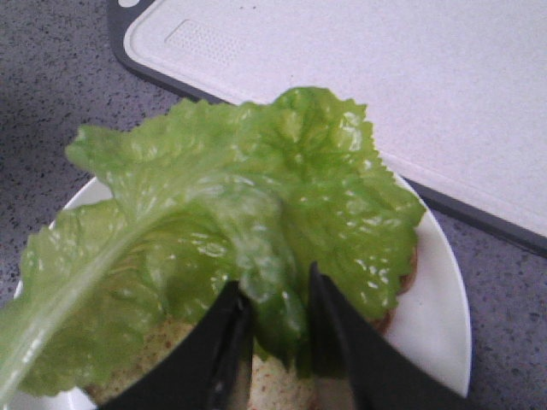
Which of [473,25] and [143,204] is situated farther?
[473,25]

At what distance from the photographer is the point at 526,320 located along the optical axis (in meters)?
0.176

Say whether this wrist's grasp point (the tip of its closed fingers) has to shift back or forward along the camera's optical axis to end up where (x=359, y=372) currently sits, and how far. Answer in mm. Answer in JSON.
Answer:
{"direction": "back", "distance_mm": 46}

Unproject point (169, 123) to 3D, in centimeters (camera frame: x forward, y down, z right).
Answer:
(14.9, -2.5, -3.6)

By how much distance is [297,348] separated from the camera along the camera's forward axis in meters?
0.109

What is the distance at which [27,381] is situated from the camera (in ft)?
0.399

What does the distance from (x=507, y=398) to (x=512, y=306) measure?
37mm

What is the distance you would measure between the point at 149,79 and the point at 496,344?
232 mm

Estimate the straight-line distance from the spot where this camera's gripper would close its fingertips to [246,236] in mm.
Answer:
24

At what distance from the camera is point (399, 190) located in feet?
0.473

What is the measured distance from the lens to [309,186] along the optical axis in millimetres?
134

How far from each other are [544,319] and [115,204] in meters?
0.175

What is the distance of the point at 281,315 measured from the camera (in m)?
0.106

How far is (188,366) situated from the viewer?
7.4cm

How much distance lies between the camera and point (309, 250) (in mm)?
124

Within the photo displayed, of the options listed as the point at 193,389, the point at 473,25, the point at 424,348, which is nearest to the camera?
the point at 193,389

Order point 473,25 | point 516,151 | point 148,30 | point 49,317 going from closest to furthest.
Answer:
point 49,317 → point 516,151 → point 473,25 → point 148,30

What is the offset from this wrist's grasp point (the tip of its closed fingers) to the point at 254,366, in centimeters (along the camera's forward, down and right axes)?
(2.2, 2.4, -0.8)

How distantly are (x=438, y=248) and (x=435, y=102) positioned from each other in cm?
9.2

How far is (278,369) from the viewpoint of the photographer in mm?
145

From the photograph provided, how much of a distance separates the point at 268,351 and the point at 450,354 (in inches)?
3.24

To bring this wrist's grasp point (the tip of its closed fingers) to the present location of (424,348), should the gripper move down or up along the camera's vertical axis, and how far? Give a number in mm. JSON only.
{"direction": "down", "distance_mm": 27}

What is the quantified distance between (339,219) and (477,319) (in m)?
0.091

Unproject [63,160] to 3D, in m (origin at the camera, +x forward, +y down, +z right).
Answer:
(0.241, -0.020, -0.118)

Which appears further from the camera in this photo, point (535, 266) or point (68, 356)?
point (535, 266)

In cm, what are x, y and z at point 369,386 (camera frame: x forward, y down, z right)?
(6.6, 3.0, 1.5)

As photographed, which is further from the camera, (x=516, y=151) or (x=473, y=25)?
(x=473, y=25)
